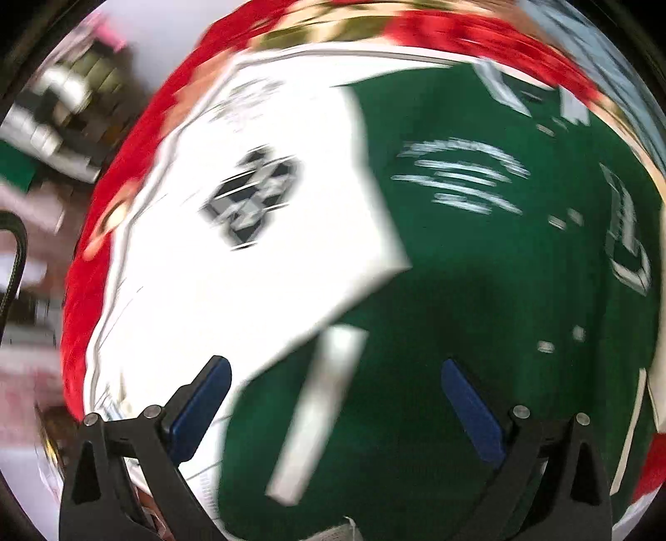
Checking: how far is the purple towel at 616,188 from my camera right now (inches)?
Not in frame

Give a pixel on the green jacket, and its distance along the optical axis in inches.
479,312, 7.7 inches

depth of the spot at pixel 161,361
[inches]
10.2

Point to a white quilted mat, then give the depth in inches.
No white quilted mat in this image

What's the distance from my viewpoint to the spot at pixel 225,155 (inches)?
12.2

